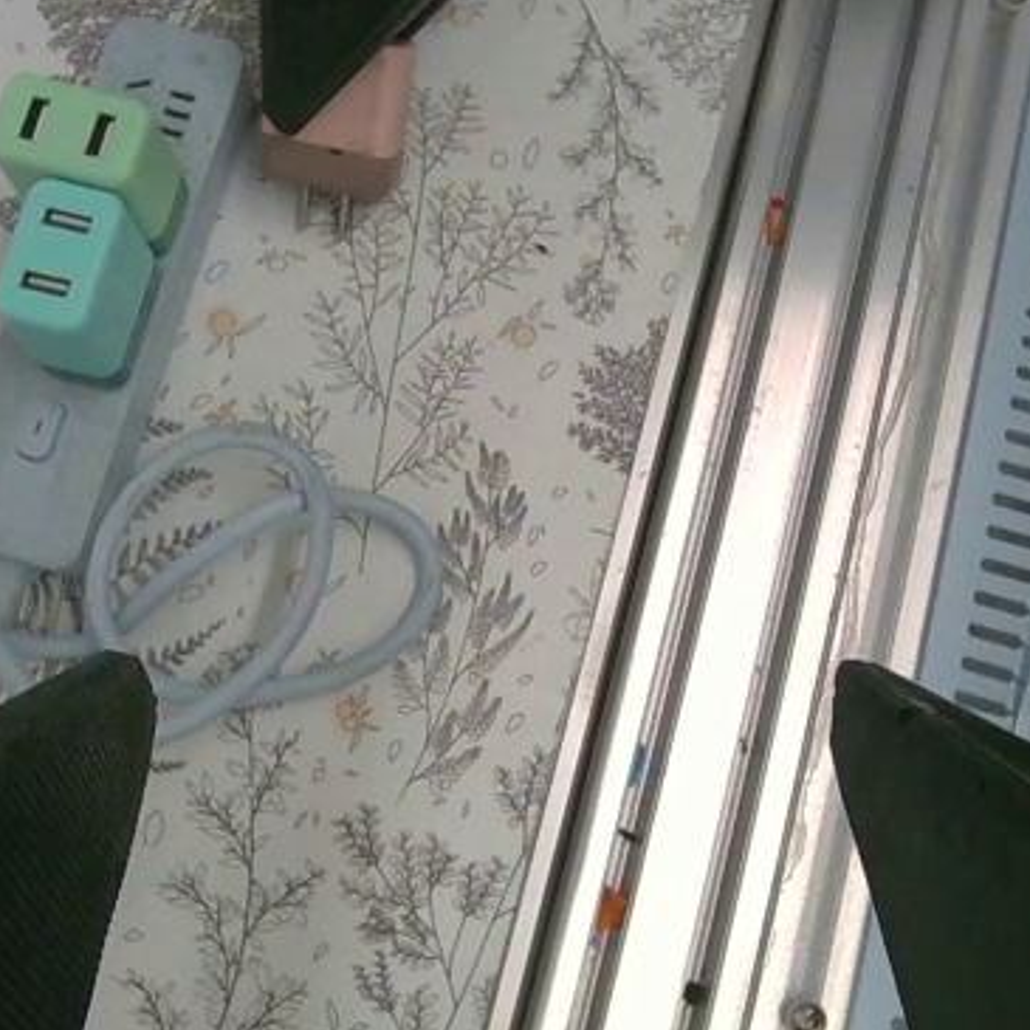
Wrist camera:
the teal plug at pixel (x=71, y=292) - width - 39 mm.
the grey power strip depth estimate - 315 mm.
straight-line distance the teal plug at pixel (x=71, y=292) to the grey power strip at pixel (x=46, y=452) - 56 mm.
